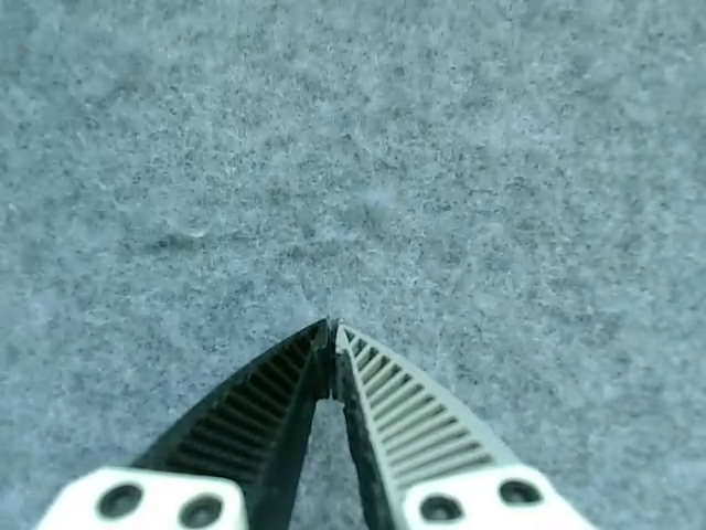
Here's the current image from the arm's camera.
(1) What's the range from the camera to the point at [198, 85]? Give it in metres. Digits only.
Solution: 0.137
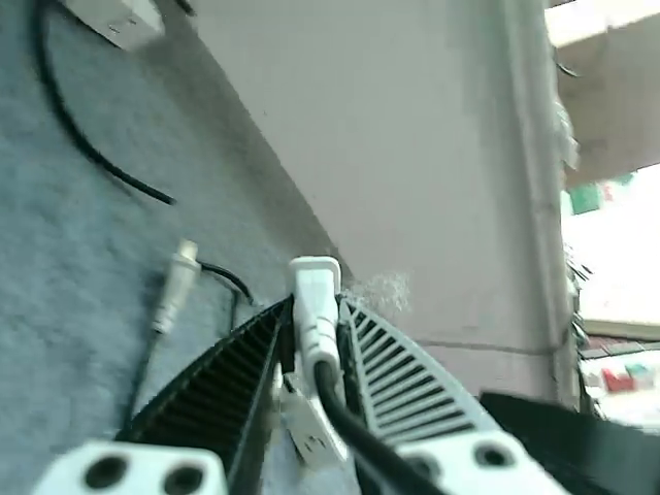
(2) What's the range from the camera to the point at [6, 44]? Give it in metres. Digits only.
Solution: 0.199
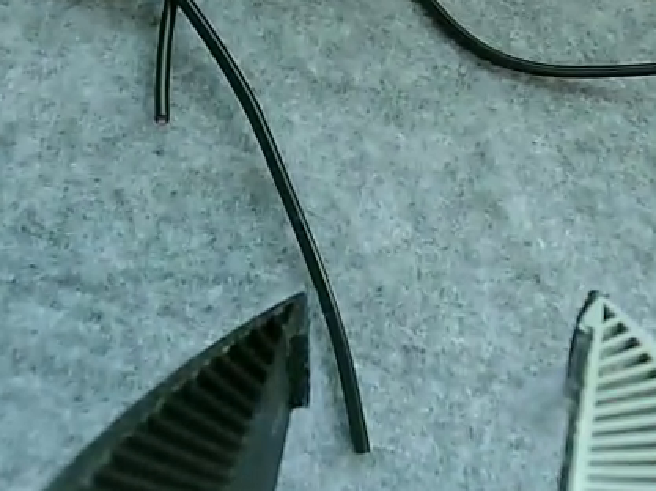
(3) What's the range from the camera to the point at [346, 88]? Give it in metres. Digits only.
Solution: 0.196
